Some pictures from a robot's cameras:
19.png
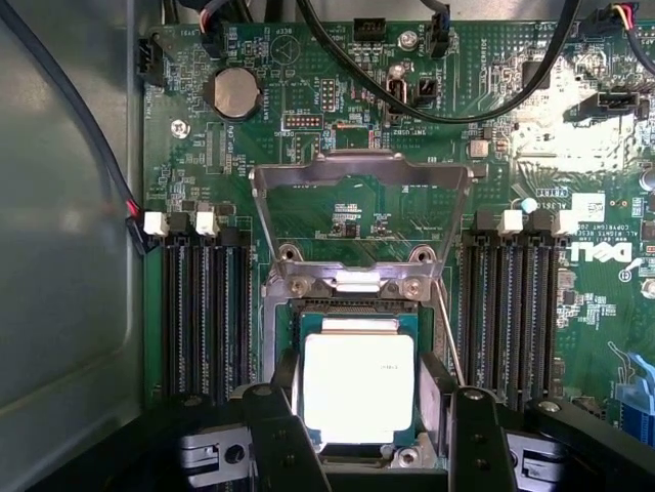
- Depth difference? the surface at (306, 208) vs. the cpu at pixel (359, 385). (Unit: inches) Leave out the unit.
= 1.0
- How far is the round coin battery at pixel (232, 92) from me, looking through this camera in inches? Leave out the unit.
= 6.4
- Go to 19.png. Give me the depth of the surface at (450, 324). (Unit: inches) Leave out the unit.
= 6.5
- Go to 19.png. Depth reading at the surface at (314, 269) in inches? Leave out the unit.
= 6.3
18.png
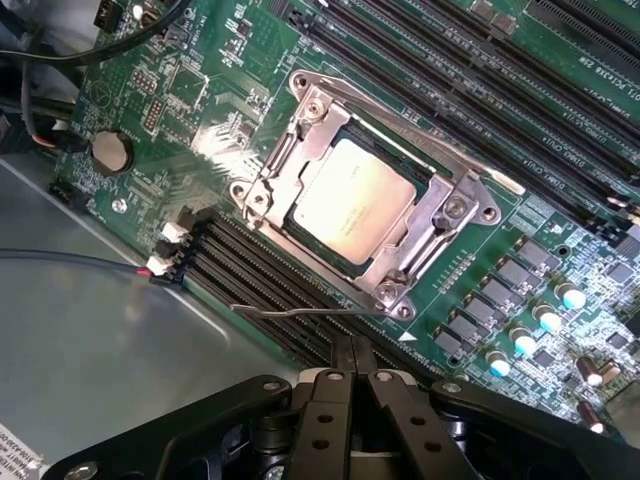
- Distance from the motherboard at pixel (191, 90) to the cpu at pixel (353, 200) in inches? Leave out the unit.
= 3.5
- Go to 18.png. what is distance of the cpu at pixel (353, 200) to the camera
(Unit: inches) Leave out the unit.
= 6.4
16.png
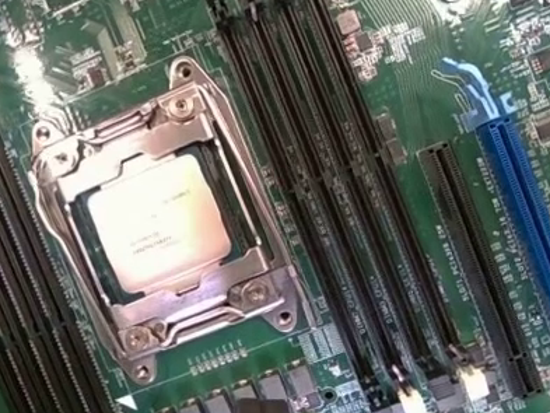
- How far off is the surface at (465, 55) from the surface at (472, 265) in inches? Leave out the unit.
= 2.8
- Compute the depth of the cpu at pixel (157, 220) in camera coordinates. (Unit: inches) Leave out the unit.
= 7.4
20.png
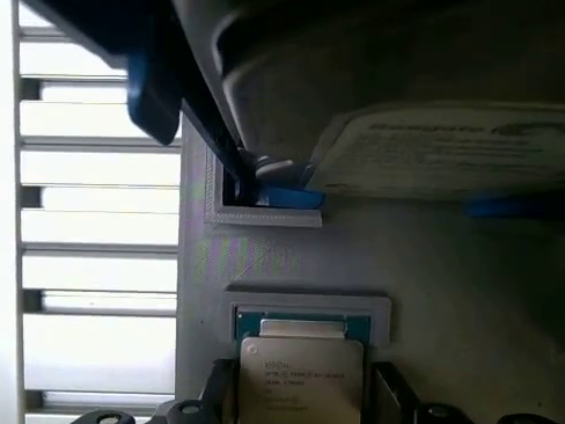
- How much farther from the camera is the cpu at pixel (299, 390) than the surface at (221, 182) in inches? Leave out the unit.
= 0.9
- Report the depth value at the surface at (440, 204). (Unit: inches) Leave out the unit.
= 6.5
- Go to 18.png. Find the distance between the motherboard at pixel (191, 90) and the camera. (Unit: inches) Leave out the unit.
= 7.0
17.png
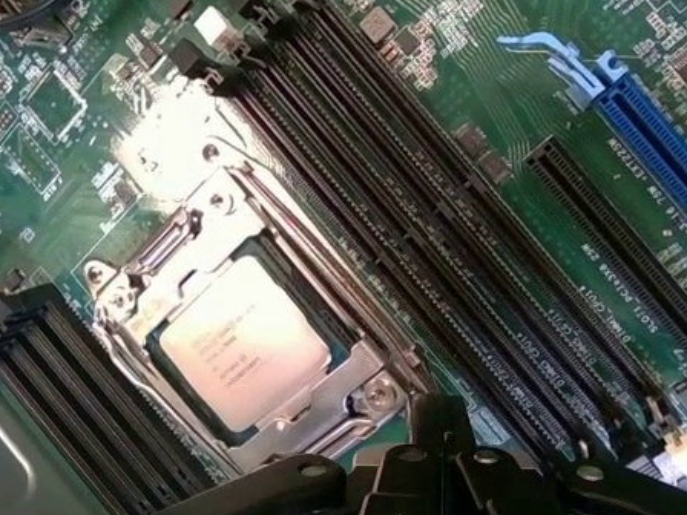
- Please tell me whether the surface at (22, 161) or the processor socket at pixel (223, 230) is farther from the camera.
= surface at (22, 161)
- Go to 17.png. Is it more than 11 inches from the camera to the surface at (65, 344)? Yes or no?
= No.
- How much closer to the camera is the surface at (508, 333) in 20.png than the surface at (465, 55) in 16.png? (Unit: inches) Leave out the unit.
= 1.2
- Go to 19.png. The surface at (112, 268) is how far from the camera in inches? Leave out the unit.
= 6.1
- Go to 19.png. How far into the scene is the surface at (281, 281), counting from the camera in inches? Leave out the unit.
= 6.5
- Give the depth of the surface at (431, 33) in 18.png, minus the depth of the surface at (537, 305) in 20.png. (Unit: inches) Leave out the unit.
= -0.9
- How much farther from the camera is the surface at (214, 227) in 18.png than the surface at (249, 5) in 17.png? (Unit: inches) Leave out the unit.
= 1.8
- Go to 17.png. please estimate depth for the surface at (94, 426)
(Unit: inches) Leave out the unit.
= 7.9
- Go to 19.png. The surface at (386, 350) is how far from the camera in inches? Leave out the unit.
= 5.6
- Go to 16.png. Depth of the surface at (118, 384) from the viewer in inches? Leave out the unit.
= 7.7
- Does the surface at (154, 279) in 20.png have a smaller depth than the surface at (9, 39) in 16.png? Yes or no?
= Yes.
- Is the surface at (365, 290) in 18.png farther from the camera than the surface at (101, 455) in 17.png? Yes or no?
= No.
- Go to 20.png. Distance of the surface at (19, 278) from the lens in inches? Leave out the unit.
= 6.7
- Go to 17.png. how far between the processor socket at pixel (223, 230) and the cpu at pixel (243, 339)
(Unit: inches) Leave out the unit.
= 1.2
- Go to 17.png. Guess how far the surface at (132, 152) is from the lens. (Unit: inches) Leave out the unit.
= 7.1
